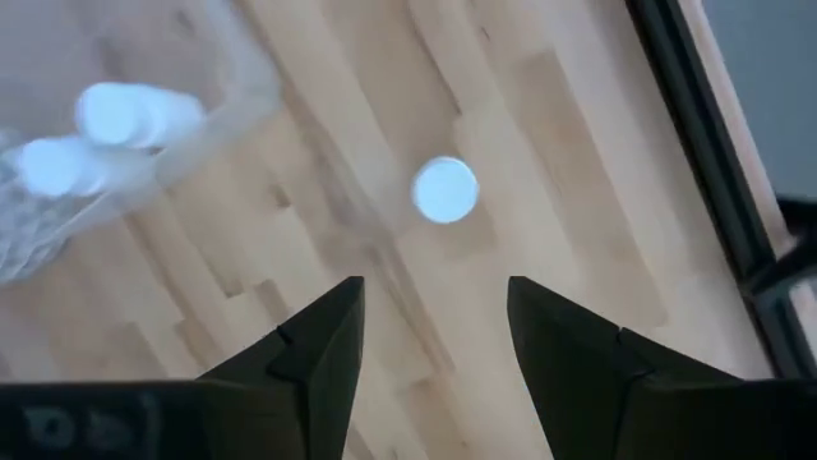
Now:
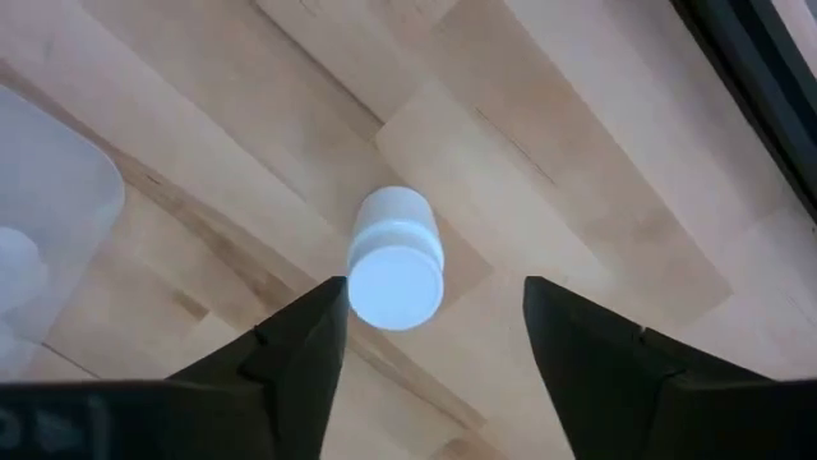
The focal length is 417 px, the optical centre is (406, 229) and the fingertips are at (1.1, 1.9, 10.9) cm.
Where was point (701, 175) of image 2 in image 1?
[664, 226]
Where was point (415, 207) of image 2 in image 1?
[461, 172]
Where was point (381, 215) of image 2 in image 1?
[437, 170]
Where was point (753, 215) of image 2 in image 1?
[694, 268]
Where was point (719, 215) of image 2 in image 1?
[670, 259]
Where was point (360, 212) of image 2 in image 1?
[426, 165]
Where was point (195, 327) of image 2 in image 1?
[277, 215]
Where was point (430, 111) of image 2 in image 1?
[494, 118]
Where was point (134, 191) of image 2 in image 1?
[283, 103]
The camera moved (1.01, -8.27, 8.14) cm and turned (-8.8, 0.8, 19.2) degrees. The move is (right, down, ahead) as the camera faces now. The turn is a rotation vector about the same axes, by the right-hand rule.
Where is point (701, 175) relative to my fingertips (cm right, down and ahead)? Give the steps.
Same point in image 1: (664, 226)
Lens distortion: small
With the camera's turn undone = (664, 226) rotated by (8.8, -0.8, -19.2) degrees = (637, 77)
Disparity in y = 77 - 175 = -98 px
Pixels from centre = 77 - 229 = -152 px
Depth = (focal length * move down - pixels from centre * move ahead) / disparity = (417 * (-8.27) - (-152) * 8.14) / (-98) = (-3448.59 - (-1237.28)) / (-98) = -2211.31 / (-98) = 22.6 cm
Right of the camera: about 16.2 cm
Down from the camera: about -2.9 cm
From the fingertips = (right, down, depth) - fingertips = (16.2, -2.9, 22.6) - (1.1, 1.9, 10.9) = (15.1, -4.8, 11.7) cm
Between the fingers? no
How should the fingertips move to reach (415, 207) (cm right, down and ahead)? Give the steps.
Same point in image 1: (461, 172)
Lens distortion: small
With the camera's turn undone = (461, 172) rotated by (8.8, -0.8, -19.2) degrees = (424, 91)
Disparity in y = 91 - 207 = -116 px
Pixels from centre = 91 - 229 = -138 px
Depth = (focal length * move down - pixels from centre * move ahead) / disparity = (417 * (-8.27) - (-138) * 8.14) / (-116) = (-3448.59 - (-1123.32)) / (-116) = -2325.27 / (-116) = 20.0 cm
Right of the camera = (x - centre x) * depth / focal length = (415 - 406) * 20.0 / 417 = 0.4 cm
Down from the camera = (y - centre y) * depth / focal length = (207 - 229) * 20.0 / 417 = -1.1 cm
From the fingertips = (right, down, depth) - fingertips = (0.4, -1.1, 20.0) - (1.1, 1.9, 10.9) = (-0.7, -3.0, 9.1) cm
Between the fingers? no
